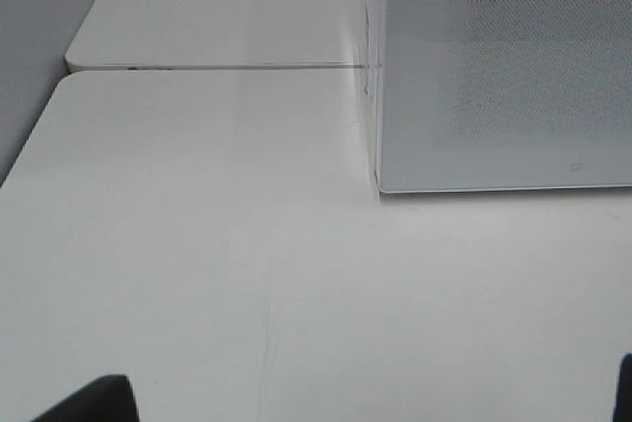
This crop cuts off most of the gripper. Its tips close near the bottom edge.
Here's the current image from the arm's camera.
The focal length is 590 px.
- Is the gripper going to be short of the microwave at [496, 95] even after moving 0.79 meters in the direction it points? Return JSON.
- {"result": false}
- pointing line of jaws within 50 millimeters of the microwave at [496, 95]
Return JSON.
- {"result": false}
